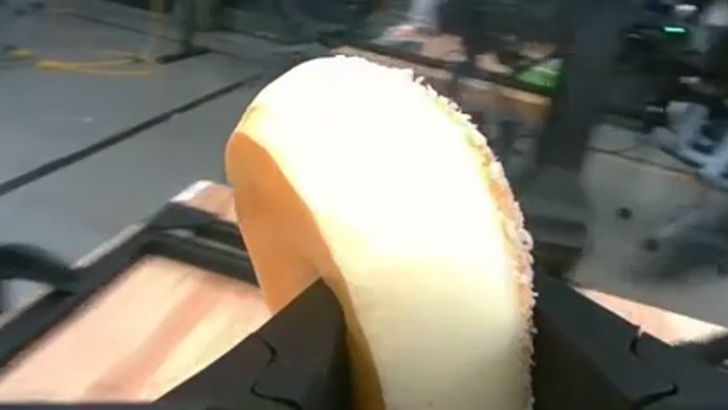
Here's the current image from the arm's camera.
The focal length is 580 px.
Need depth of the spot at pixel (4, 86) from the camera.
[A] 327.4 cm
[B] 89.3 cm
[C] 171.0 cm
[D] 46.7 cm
[A]
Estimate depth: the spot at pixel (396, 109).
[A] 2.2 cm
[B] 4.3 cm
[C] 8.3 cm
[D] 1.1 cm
[C]
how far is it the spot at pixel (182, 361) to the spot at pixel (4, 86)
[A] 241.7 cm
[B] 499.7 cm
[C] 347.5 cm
[C]
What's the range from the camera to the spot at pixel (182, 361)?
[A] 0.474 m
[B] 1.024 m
[A]
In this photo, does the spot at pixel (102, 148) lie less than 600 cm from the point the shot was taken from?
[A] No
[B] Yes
[B]
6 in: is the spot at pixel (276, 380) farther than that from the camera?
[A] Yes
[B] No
[B]
